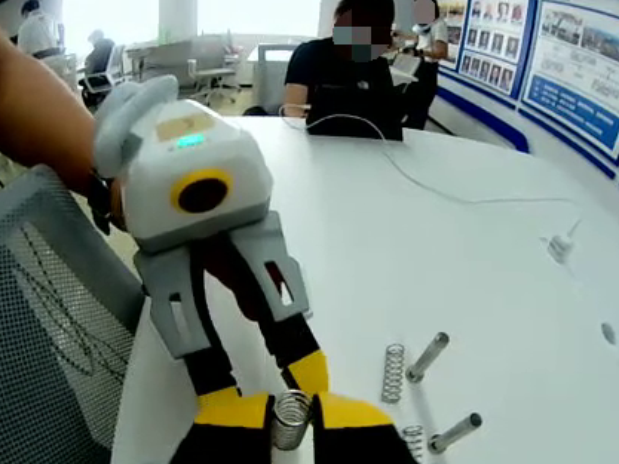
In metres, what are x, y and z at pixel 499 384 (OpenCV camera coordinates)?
(0.183, 0.141, 0.232)

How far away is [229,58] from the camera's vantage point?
3722mm

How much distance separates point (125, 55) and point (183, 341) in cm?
489.3

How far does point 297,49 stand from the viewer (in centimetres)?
96.1

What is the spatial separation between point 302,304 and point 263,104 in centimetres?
144.5

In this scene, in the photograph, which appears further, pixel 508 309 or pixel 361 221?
pixel 361 221

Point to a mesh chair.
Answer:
(9, 372)

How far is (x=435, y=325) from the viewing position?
0.286 meters

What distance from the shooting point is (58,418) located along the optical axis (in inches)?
5.54

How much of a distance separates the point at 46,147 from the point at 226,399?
25.0 centimetres

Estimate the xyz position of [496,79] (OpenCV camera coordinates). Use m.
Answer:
(1.897, -1.561, 2.482)

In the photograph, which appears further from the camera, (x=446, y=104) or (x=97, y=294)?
(x=446, y=104)

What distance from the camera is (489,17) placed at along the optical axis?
2333 millimetres

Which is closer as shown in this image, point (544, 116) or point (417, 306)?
point (417, 306)

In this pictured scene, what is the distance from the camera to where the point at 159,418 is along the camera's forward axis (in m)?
0.184

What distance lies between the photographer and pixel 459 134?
3.310 metres

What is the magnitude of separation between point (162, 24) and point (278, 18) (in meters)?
1.621

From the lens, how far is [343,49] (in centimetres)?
87.1
